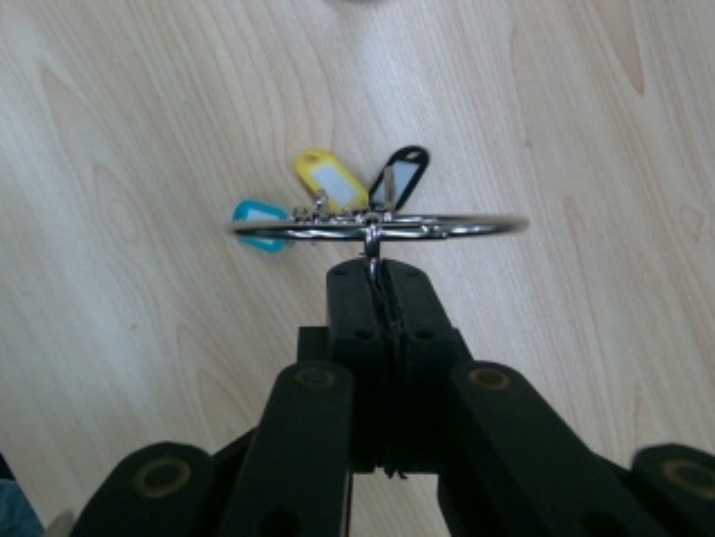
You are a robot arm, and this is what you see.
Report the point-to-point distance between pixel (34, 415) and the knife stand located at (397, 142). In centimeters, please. not found
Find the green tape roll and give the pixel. no green tape roll visible
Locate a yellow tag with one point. (327, 182)
